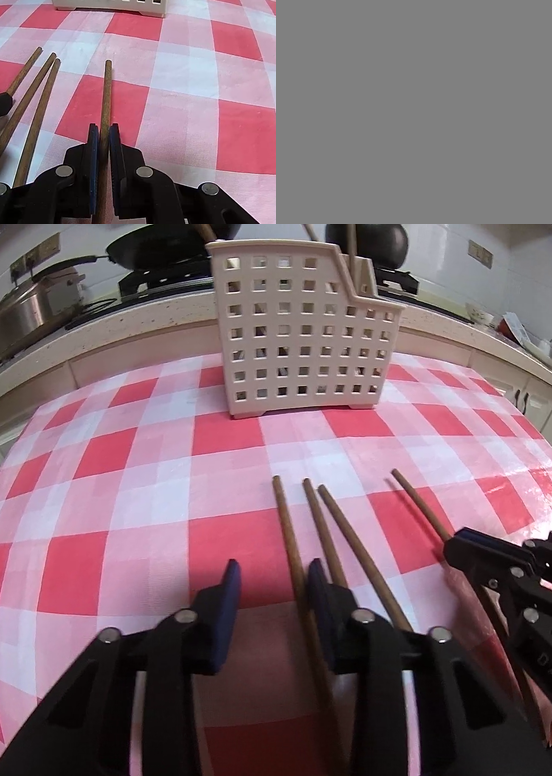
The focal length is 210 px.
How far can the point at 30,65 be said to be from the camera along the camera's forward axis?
17.3 centimetres

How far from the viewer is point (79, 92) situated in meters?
0.159

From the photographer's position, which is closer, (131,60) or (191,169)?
(191,169)

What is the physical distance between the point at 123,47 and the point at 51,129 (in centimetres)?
10.0

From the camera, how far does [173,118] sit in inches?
5.88

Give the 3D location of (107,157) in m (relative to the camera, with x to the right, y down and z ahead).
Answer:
(-0.018, 0.028, 0.126)

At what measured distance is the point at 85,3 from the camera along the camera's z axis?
8.47 inches

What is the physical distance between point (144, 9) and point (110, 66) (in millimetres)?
88

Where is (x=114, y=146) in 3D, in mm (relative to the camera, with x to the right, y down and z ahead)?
(-11, 17, 104)

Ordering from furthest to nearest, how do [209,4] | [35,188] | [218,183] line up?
1. [209,4]
2. [218,183]
3. [35,188]

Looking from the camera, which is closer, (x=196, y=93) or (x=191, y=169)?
(x=191, y=169)

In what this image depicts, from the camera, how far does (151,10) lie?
0.210 m

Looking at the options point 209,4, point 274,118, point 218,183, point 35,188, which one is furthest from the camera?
point 209,4

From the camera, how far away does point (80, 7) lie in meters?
0.220

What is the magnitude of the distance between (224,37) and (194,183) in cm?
15.5

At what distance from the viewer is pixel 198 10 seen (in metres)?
0.231

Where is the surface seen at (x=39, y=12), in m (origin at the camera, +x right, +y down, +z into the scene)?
(-0.125, -0.127, 0.227)

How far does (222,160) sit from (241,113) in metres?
0.043

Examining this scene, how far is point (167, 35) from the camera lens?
201mm

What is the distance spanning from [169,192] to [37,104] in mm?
123

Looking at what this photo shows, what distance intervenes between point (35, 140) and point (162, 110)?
0.093m

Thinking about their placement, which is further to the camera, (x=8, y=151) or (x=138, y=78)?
(x=138, y=78)

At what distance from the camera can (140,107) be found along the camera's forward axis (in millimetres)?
154
